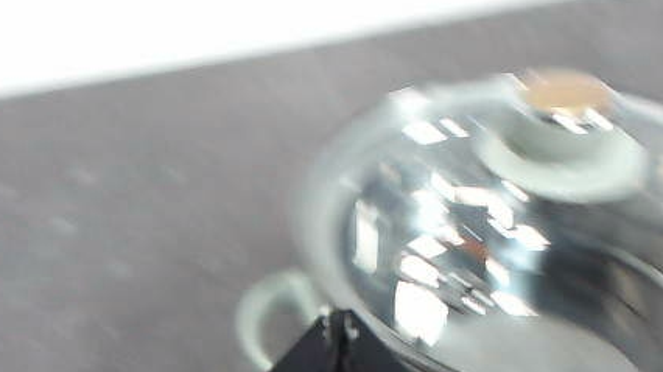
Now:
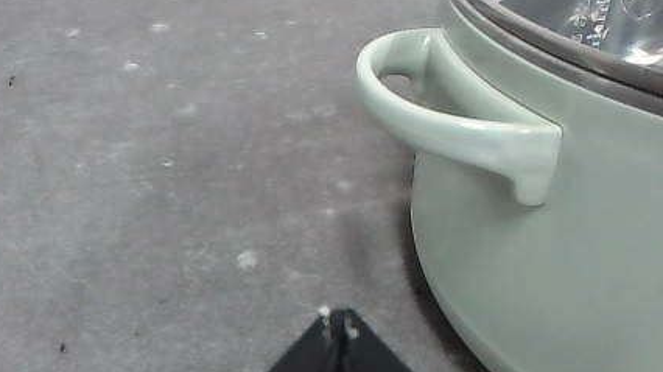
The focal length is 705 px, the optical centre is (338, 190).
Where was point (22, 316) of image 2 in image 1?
out of view
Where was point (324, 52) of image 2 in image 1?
[232, 189]
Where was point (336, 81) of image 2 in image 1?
[244, 222]
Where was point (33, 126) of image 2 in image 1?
out of view
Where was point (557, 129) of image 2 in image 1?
out of view
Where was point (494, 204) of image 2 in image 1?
out of view
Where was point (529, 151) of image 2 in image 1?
out of view
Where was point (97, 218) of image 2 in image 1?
out of view
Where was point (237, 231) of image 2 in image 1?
out of view
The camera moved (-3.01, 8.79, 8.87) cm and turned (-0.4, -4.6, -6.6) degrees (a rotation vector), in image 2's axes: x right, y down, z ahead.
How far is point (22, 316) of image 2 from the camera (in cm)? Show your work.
Match in image 1: out of view, so can't triangulate
Depth: about 29.4 cm
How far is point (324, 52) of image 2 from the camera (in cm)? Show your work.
Match in image 1: (232, 189)
Lens distortion: small
Without the rotation = (232, 189) rotated by (0.4, 4.6, 6.6) degrees = (290, 175)
Disparity in y = 175 - 52 = 123 px
Pixels from centre = 175 - 190 = -15 px
Depth = (focal length * move down - pixels from centre * move ahead) / disparity = (705 * 8.79 - (-15) * 8.87) / 123 = (6196.95 - (-133.05)) / 123 = 6330 / 123 = 51.5 cm
